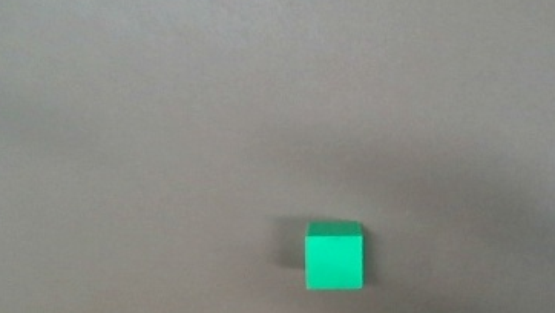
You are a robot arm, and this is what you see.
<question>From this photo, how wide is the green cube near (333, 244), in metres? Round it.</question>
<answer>0.03m</answer>
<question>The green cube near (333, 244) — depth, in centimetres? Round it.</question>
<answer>36cm</answer>
